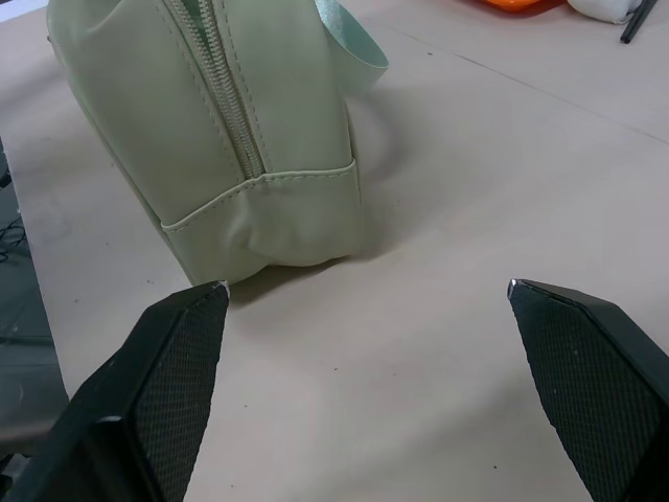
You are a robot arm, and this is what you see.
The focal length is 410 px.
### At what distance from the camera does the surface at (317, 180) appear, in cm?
18.6 cm

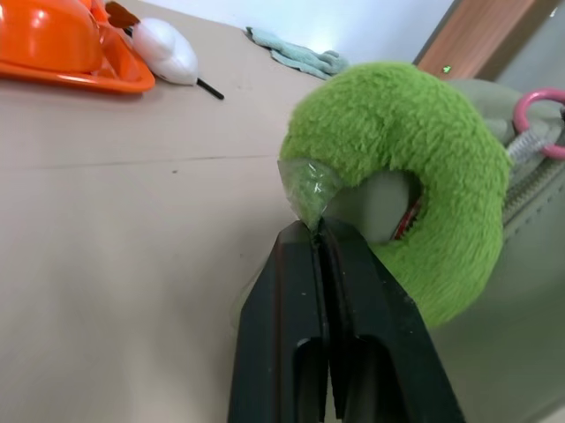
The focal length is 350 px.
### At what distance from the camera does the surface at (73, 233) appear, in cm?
18.4 cm

